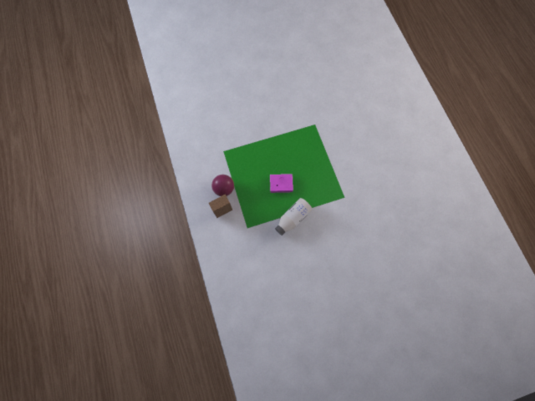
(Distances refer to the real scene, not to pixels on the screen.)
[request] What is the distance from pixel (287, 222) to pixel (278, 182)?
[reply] About 0.135 meters
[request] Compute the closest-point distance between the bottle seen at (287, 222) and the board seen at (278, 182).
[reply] About 0.034 meters
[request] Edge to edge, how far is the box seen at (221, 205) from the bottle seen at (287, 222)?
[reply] About 0.139 meters
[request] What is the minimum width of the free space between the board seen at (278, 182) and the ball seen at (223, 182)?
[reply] About 0.108 meters
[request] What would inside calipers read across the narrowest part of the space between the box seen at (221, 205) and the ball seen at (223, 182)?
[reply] About 0.010 meters
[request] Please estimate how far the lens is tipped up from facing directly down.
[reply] About 16 deg
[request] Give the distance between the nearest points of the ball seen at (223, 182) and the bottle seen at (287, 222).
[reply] About 0.163 meters
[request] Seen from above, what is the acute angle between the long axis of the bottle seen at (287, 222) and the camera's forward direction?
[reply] About 45 deg
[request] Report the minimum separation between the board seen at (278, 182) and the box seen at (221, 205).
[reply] About 0.126 meters
